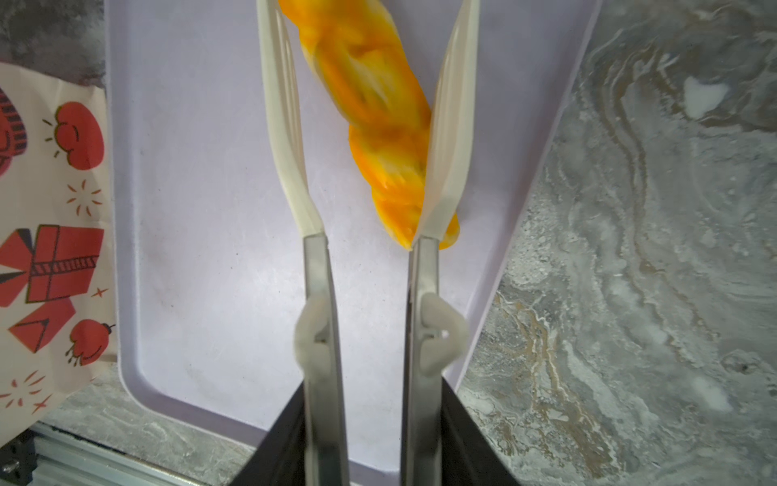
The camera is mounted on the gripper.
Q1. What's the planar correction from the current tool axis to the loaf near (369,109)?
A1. Left 0.9 cm and up 8.0 cm

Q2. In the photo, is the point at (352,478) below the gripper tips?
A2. Yes

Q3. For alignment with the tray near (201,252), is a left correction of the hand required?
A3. Yes

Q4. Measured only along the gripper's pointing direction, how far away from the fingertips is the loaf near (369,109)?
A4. About 8.6 cm

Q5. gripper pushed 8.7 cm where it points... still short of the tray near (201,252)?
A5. Yes

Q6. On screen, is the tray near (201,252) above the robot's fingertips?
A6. Yes

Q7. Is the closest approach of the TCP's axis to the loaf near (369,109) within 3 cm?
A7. No

